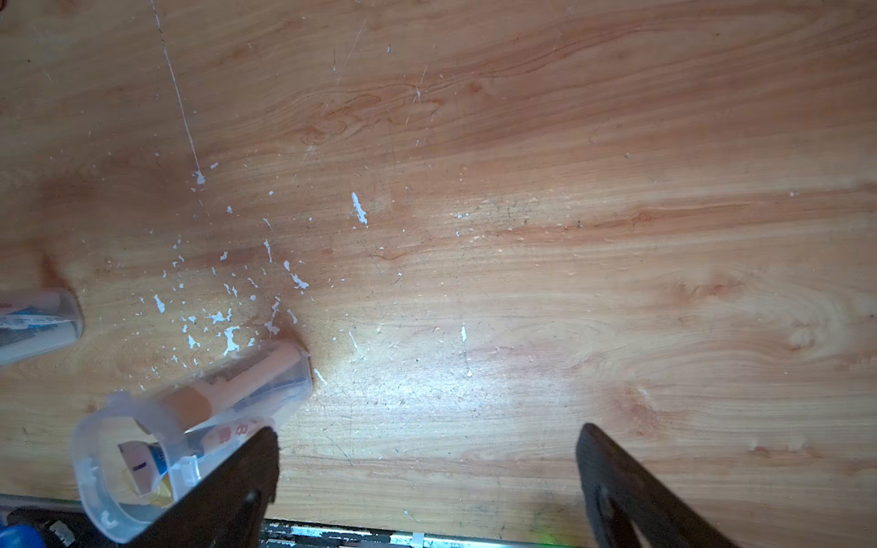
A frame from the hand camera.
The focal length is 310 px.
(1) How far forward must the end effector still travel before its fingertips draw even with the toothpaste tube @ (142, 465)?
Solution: About 41 mm.
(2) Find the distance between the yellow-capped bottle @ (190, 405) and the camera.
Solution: About 195 mm.
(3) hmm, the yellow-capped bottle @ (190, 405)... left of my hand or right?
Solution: Left.
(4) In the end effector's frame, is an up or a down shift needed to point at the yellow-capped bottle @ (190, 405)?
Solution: Down.
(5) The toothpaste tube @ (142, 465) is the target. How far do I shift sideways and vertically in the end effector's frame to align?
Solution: Left: 157 mm, down: 77 mm.
